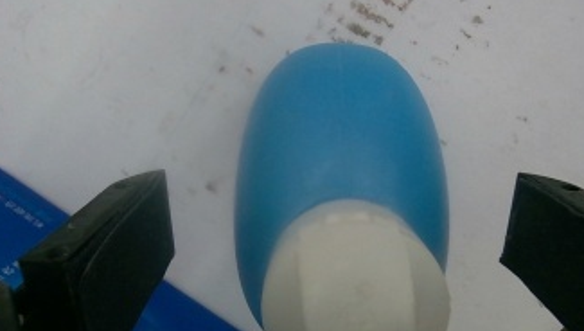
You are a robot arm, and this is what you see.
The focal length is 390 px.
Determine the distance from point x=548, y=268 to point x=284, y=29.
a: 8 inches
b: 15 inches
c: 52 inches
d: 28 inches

a

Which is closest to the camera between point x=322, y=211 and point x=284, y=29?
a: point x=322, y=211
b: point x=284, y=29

a

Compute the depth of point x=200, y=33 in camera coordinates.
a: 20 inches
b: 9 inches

b

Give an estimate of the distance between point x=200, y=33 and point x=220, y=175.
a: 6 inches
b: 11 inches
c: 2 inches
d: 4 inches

d

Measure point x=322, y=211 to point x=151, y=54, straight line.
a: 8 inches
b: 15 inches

a

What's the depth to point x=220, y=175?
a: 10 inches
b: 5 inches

a

